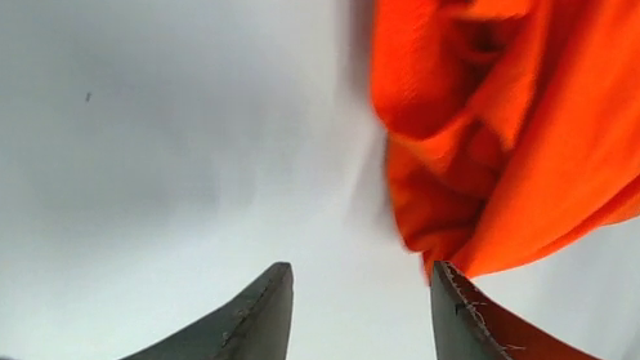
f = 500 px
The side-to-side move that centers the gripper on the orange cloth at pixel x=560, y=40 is 6.2 centimeters right.
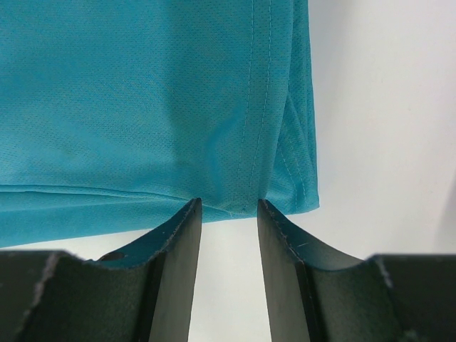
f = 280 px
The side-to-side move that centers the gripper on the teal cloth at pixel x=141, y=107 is 4.7 centimeters left.
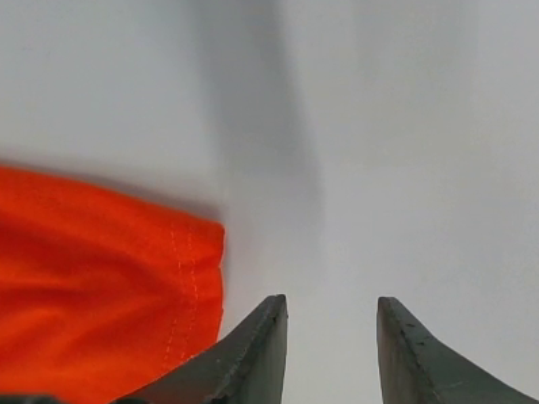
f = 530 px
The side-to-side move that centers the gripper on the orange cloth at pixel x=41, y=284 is 10.2 centimeters left.
